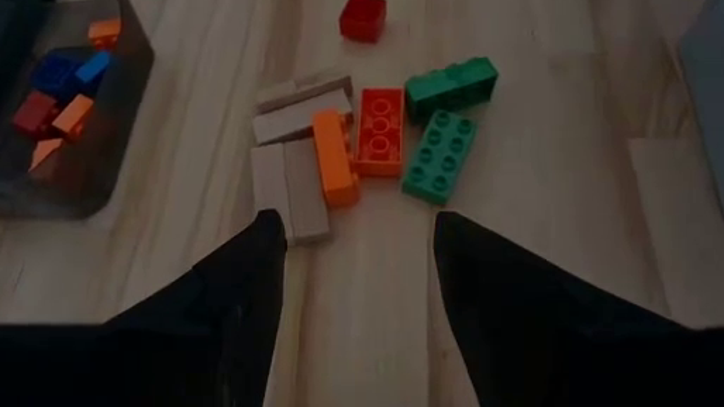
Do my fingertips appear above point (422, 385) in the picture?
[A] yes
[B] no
[A] yes
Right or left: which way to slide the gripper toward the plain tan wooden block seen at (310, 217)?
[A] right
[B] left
[B] left
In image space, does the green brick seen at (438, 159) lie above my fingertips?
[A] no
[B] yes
[B] yes
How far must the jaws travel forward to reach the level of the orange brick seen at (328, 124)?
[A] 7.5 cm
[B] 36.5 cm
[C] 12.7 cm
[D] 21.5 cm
[D] 21.5 cm
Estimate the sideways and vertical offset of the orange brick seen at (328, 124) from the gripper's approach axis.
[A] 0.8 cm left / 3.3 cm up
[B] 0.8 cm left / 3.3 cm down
[B] 0.8 cm left / 3.3 cm down
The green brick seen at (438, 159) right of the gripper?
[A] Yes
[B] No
[A] Yes
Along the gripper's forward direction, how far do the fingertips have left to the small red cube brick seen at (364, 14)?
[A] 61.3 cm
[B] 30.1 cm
[B] 30.1 cm
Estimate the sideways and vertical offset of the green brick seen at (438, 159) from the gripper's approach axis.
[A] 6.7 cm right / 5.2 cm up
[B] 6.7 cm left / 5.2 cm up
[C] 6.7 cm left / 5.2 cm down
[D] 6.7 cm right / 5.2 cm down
[D] 6.7 cm right / 5.2 cm down
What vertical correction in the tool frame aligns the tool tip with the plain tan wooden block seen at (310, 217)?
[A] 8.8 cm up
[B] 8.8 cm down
[B] 8.8 cm down
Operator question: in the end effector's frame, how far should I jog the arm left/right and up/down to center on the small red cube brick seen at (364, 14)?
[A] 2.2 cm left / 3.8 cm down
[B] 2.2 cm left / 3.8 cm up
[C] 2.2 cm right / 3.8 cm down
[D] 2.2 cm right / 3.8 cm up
[D] 2.2 cm right / 3.8 cm up
